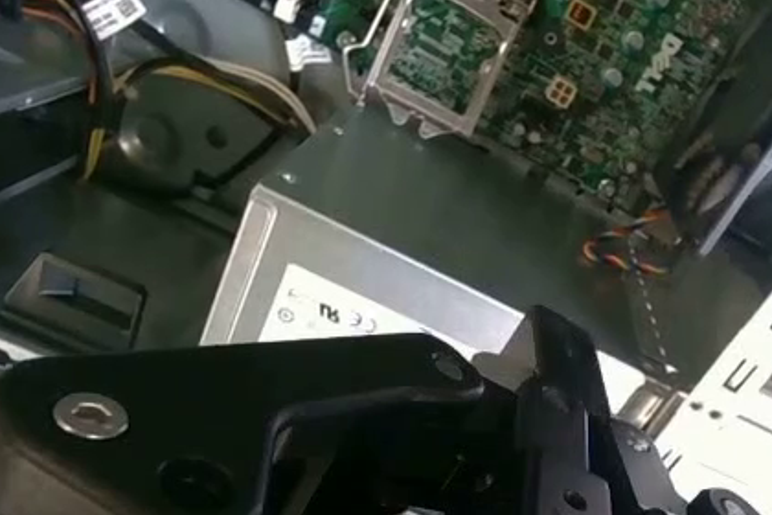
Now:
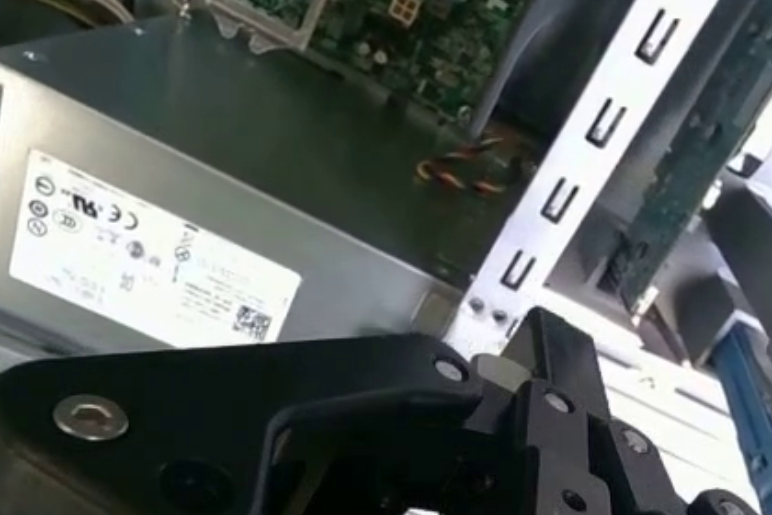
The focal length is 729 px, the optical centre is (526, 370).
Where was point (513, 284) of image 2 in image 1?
[734, 387]
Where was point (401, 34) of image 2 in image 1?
[552, 114]
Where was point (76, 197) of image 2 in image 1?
[322, 305]
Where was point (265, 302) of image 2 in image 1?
hidden
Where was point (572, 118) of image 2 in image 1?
out of view
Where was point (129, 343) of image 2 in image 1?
hidden
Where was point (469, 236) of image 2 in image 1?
[652, 323]
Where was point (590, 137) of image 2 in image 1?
out of view
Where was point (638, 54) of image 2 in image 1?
out of view
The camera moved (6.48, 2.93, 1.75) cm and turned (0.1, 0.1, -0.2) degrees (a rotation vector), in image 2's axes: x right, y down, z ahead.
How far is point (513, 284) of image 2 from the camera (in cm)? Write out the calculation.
In image 1: (734, 387)
Lens distortion: small
With the camera's turn undone = (734, 387) rotated by (-0.1, -0.1, 0.2) degrees = (733, 389)
Shift in x = 733 − 513 = 220 px
Pixels from centre = 733 − 526 = 207 px
Depth = (focal length × move right − pixels from centre × move ahead) / shift = (729 × 6.48 − 207 × 1.75) / 220 = (4723.92 − 362.25) / 220 = 4361.67 / 220 = 19.8 cm
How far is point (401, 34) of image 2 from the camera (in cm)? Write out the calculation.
In image 1: (552, 114)
Lens distortion: small
With the camera's turn undone = (552, 114) rotated by (-0.1, -0.1, 0.2) degrees = (552, 116)
Shift in x = 552 − 401 = 151 px
Pixels from centre = 552 − 526 = 26 px
Depth = (focal length × move right − pixels from centre × move ahead) / shift = (729 × 6.48 − 26 × 1.75) / 151 = (4723.92 − 45.5) / 151 = 4678.42 / 151 = 31.0 cm
